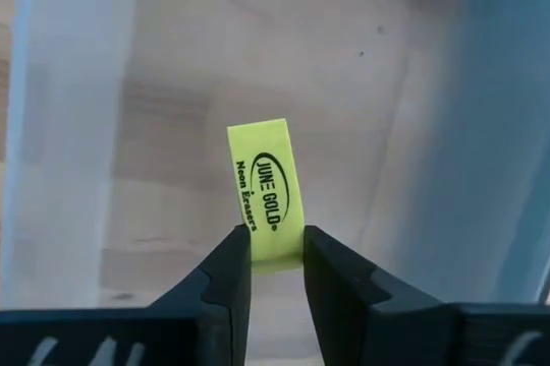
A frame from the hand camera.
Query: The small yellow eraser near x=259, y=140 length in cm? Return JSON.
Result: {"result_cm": 4.6}
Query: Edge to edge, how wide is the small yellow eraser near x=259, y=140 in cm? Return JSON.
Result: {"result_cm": 1.8}
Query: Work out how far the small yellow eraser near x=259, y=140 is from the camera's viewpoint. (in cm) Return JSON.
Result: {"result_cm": 10.1}
